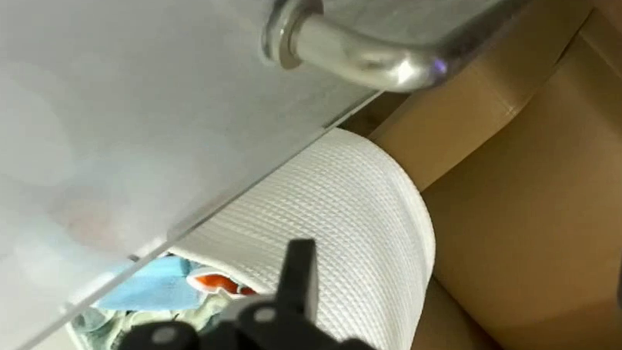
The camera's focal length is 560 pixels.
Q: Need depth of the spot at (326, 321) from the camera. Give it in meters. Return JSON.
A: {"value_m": 0.526}
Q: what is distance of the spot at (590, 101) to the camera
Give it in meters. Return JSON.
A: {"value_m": 0.857}
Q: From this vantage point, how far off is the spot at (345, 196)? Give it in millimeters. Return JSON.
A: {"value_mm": 652}
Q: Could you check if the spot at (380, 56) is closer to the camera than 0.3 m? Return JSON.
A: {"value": true}
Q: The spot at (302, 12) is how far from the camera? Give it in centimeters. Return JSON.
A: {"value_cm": 22.8}
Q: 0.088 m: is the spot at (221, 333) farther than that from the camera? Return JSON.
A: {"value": true}
